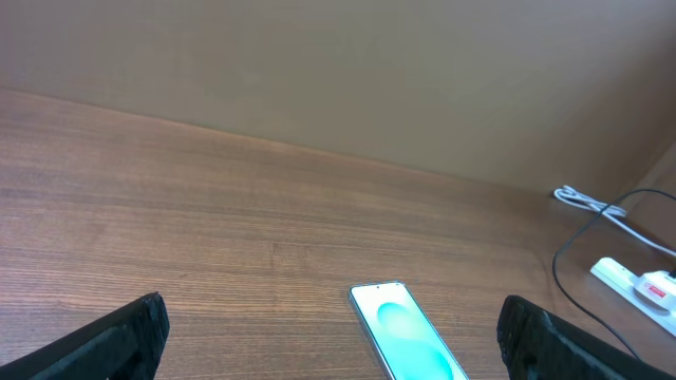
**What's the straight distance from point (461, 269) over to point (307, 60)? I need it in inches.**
15.6 inches

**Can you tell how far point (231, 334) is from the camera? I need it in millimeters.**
275 millimeters

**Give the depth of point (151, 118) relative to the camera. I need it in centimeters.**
54.6 centimeters

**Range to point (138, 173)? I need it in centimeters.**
41.6 centimeters

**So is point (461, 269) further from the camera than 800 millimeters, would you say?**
No

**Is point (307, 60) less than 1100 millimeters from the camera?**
Yes

